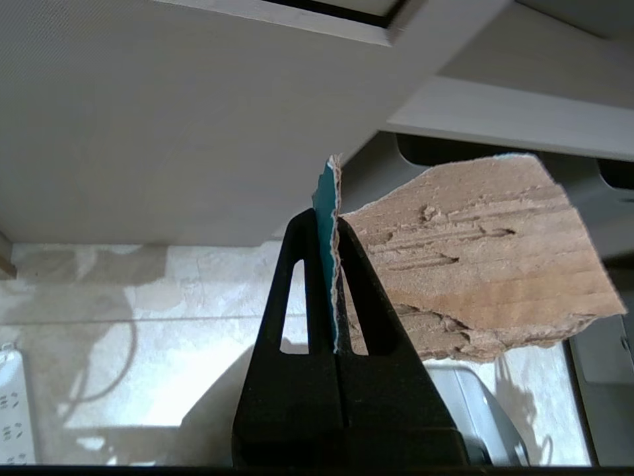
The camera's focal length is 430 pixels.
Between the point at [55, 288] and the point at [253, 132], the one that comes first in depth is the point at [253, 132].
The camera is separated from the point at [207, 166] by 43.2 cm.
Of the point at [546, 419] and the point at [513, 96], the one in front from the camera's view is the point at [513, 96].
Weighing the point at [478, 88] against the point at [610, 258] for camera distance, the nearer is the point at [478, 88].
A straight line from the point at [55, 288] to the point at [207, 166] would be 42.6 cm long.
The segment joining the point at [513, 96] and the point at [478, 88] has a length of 5.1 cm.
